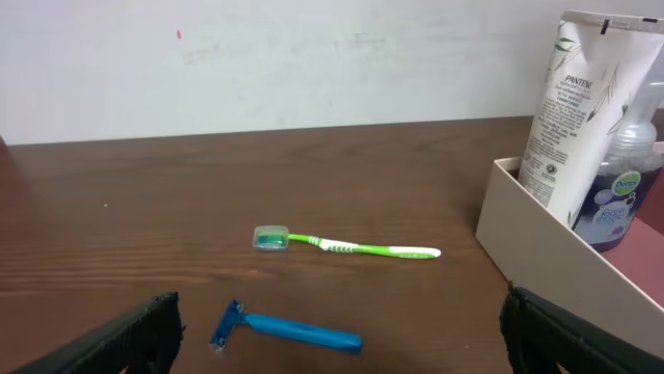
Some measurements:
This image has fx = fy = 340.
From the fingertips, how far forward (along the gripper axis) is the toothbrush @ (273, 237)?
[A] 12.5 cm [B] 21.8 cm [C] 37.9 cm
[B]
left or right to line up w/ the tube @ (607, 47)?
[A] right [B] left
[A]
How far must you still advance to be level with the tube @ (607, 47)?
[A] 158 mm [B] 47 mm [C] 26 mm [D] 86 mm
[A]
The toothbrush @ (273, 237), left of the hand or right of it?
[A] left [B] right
[A]
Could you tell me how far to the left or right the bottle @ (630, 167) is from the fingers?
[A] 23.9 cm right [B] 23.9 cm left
[A]
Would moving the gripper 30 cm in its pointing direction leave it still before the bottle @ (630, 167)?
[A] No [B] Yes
[A]
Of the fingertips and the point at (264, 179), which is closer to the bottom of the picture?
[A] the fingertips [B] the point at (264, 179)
[A]
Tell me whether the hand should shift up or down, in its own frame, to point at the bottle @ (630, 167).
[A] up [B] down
[B]
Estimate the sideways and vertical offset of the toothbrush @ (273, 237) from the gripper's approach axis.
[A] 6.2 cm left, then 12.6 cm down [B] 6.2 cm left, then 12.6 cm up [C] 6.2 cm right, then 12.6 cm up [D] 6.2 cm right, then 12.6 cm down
[A]
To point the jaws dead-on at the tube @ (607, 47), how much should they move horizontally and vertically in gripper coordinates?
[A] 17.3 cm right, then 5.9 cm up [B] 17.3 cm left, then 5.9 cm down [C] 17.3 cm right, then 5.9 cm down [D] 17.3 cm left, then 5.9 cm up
[A]
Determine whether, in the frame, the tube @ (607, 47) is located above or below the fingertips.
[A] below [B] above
[B]
